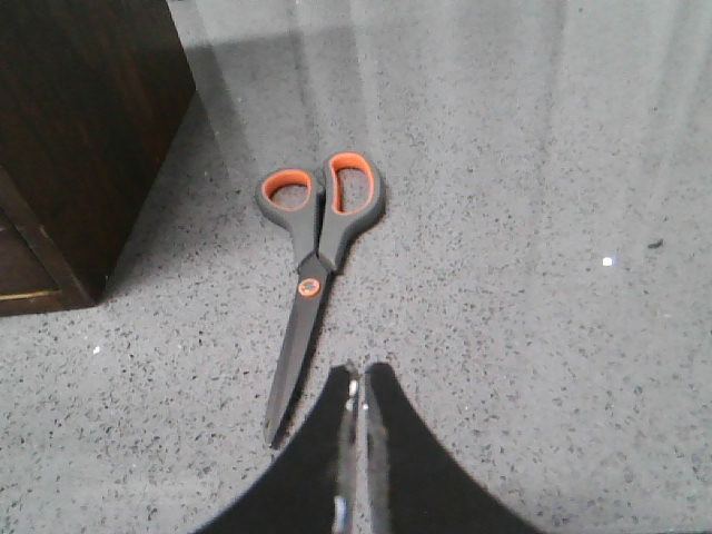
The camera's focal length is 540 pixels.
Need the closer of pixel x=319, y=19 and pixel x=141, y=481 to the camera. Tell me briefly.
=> Pixel x=141, y=481, it seems.
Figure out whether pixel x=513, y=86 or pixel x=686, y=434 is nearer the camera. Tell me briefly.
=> Pixel x=686, y=434 is in front.
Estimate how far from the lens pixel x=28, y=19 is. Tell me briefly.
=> Roughly 254 millimetres.
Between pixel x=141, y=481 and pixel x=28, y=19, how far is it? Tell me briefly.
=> Close to 213 millimetres.
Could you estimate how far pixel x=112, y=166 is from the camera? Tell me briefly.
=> The camera is 321 millimetres from pixel x=112, y=166.
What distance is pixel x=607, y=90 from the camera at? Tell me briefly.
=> Looks like 390 millimetres.
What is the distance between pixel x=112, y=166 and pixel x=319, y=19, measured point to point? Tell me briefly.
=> Around 334 millimetres, point to point.
